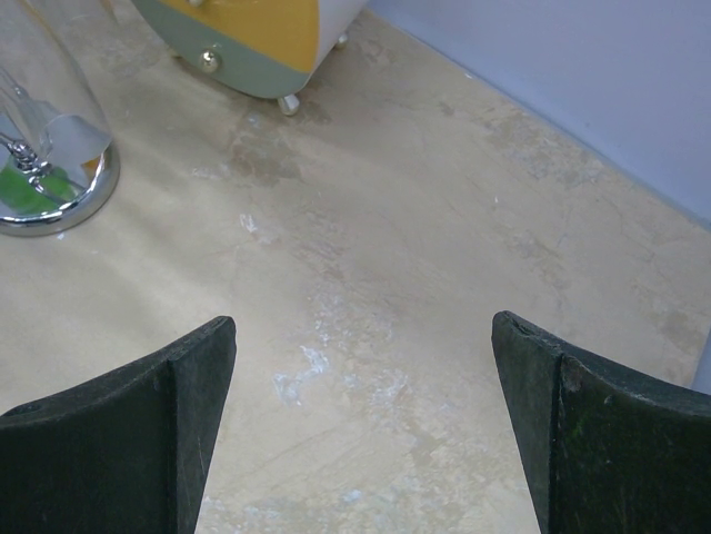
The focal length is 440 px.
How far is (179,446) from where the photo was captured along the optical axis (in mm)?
105

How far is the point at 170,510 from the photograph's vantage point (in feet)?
0.329

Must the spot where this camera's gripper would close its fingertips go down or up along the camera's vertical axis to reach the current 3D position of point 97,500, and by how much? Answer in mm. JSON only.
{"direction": "down", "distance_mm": 23}

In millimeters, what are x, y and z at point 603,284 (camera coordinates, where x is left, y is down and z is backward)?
(-277, 13, -498)

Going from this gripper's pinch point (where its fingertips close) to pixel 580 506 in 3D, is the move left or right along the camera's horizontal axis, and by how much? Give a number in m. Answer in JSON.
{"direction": "right", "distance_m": 0.046}

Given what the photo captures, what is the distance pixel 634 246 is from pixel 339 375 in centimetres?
38.9

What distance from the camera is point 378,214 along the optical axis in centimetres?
48.7

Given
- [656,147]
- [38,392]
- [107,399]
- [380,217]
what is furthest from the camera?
[656,147]

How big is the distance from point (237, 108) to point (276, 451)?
377mm

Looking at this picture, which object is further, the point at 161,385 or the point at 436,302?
the point at 436,302

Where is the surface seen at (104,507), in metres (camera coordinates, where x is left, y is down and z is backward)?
(0.046, 0.042, -0.076)

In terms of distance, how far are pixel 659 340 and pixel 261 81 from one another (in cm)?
52.0

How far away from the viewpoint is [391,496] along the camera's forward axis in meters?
0.392

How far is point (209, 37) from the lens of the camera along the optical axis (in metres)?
0.431

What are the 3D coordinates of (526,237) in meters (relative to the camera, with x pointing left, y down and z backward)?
(-0.189, -0.041, -0.504)

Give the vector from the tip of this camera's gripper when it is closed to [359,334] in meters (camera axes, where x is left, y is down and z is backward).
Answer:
(0.002, 0.046, -0.289)

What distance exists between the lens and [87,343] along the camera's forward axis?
15.72 inches

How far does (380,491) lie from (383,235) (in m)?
0.254

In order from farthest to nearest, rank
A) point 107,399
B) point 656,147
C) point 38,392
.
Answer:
1. point 656,147
2. point 38,392
3. point 107,399

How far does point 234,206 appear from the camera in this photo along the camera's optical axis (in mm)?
466

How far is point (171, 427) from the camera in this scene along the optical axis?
0.101 meters

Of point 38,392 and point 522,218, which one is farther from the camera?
point 522,218

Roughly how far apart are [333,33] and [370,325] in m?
0.288

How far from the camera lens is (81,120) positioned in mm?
428

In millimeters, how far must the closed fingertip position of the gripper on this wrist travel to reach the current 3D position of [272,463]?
295

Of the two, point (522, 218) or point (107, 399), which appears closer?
point (107, 399)
